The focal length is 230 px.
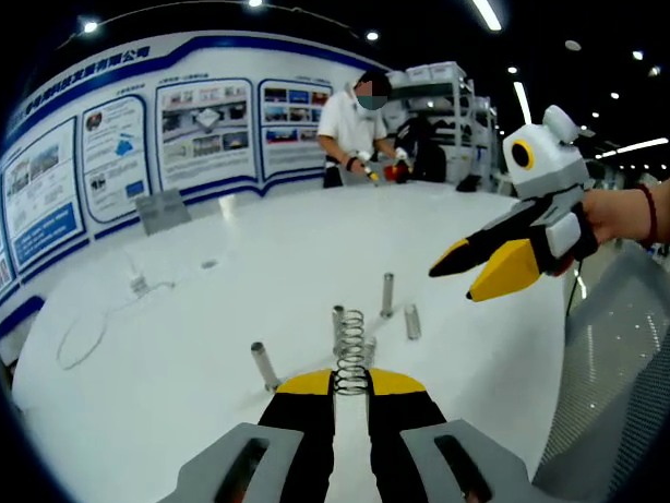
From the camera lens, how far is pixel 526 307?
0.252 metres

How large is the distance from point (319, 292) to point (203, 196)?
2024 millimetres

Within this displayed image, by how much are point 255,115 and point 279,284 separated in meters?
2.201

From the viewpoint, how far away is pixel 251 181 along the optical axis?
7.041 feet

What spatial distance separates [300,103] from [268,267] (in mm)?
2434

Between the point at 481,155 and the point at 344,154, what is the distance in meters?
2.785

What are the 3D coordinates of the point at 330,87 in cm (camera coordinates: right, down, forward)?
(-8.1, -200.6, 232.0)

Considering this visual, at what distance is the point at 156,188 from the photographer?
1.519 metres

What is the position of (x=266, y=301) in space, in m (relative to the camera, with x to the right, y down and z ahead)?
(-0.101, 0.073, 0.324)

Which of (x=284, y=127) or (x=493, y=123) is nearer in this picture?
(x=284, y=127)

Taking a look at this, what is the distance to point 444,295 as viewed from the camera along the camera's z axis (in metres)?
0.309

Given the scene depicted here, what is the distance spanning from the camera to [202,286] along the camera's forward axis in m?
0.372

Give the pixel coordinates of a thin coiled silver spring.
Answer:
[350,343]

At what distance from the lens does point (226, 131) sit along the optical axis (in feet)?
5.871

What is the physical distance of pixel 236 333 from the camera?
0.261m

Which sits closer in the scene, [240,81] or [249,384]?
[249,384]

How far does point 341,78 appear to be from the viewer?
7.706 feet

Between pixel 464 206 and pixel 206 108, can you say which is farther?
pixel 206 108
